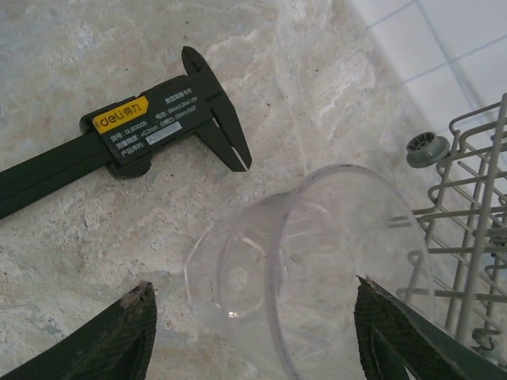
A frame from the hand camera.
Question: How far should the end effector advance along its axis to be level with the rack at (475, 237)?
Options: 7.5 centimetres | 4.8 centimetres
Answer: 7.5 centimetres

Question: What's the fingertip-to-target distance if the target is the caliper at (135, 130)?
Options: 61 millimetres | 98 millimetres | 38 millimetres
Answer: 98 millimetres

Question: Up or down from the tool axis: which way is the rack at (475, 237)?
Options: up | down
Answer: down

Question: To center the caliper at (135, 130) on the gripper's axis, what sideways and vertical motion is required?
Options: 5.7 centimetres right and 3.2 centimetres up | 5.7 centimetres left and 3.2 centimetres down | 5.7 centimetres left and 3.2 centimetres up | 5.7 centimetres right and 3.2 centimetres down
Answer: 5.7 centimetres left and 3.2 centimetres up

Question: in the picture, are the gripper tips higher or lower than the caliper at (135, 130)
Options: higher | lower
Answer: lower

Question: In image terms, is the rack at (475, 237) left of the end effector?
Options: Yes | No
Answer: No

